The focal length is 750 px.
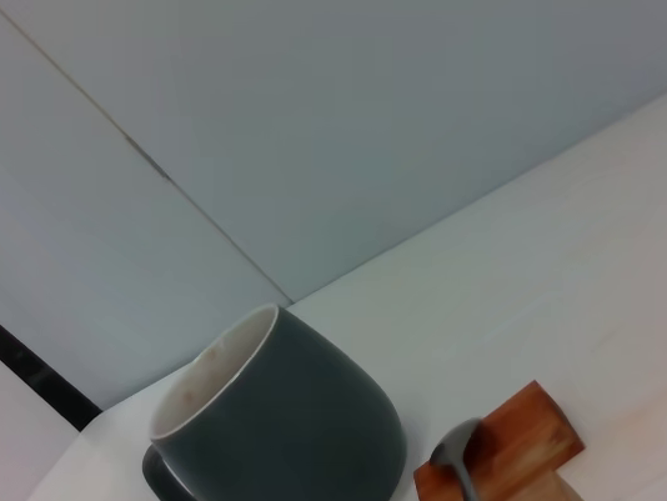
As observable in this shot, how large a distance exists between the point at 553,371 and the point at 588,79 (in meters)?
0.219

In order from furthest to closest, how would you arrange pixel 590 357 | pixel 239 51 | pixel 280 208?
pixel 280 208, pixel 239 51, pixel 590 357

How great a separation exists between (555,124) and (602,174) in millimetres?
70

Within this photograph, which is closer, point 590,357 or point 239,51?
point 590,357

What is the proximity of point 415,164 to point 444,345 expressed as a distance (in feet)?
0.576

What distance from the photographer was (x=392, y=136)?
20.71 inches

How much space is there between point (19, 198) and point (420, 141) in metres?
0.411

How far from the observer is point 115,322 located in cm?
79.8

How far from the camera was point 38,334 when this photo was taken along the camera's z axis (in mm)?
868

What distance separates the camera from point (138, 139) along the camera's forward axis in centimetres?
61.5

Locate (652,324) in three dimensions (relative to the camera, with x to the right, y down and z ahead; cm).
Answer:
(12.0, 2.8, 28.9)

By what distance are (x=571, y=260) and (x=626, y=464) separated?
146mm

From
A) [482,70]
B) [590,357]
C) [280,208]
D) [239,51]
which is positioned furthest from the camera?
[280,208]

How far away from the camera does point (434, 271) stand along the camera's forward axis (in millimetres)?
489

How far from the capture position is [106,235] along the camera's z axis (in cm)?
70.9

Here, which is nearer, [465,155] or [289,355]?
[289,355]

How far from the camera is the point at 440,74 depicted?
1.596 feet

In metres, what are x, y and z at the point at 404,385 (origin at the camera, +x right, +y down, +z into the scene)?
(0.037, 0.071, 0.396)

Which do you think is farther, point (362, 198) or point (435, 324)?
point (362, 198)

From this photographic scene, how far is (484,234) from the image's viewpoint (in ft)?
1.566

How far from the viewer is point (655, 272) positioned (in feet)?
1.030

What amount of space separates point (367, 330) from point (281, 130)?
0.166 meters

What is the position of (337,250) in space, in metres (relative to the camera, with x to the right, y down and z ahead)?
(0.004, 0.000, 0.611)
